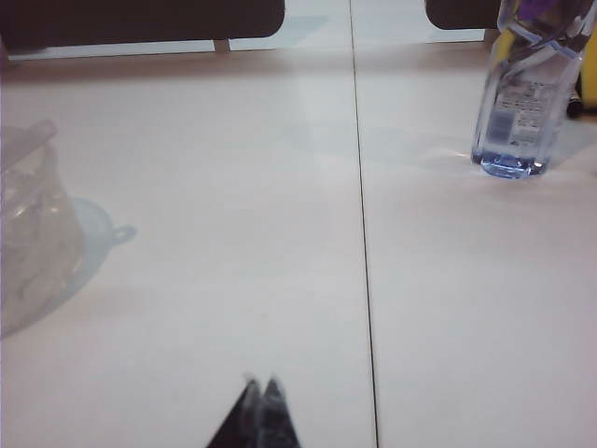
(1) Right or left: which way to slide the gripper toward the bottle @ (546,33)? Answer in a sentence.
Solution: To line up with the bottle, the gripper must shift right.
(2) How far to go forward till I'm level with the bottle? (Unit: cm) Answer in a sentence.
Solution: Projected onto the approach axis, the distance from the fingertips to the bottle comes to 25.7 centimetres.
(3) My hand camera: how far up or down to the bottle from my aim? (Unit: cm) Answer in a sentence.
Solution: To line the gripper up with the bottle in its own frame, it must move 4.0 centimetres up.
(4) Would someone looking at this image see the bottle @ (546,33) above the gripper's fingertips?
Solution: Yes.
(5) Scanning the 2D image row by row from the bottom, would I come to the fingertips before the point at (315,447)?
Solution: No.
